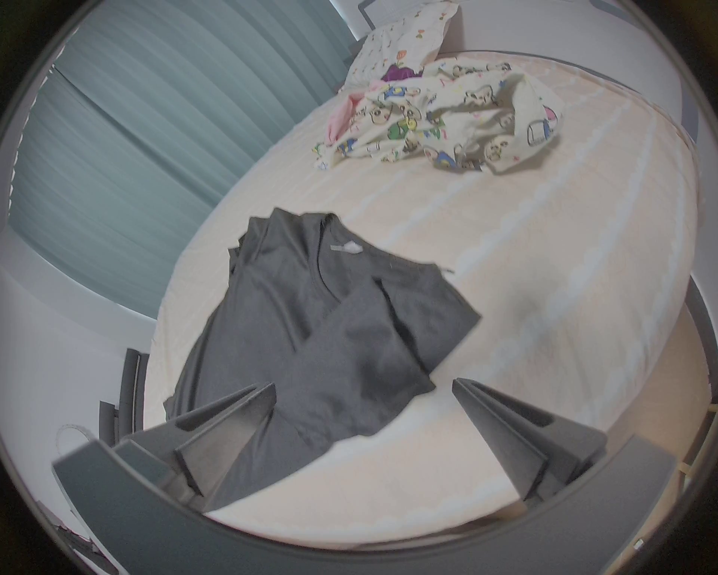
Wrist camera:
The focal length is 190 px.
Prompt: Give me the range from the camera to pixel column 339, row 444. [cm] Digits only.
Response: 13.7

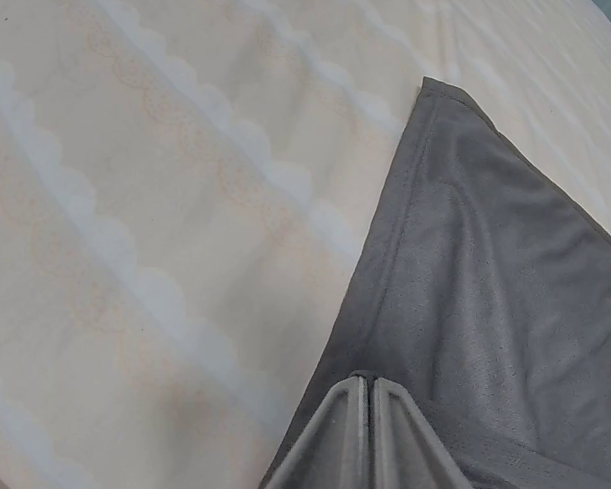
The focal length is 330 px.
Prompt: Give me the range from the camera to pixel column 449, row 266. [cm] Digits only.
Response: 15.7

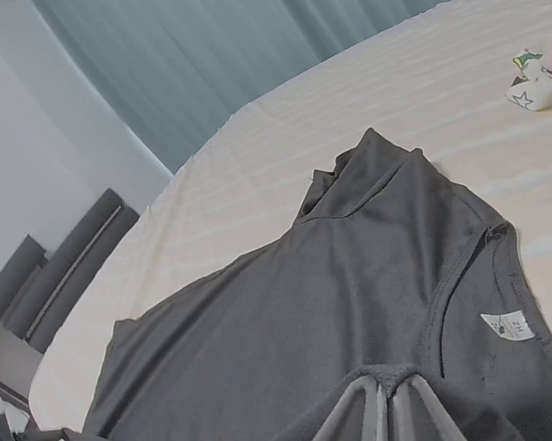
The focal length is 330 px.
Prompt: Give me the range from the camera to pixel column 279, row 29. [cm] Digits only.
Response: 154.2

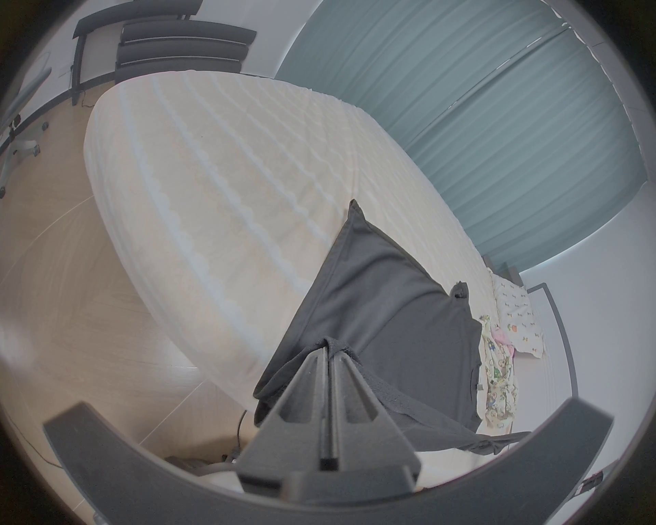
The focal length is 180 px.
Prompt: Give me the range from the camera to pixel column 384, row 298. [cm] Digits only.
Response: 26.4

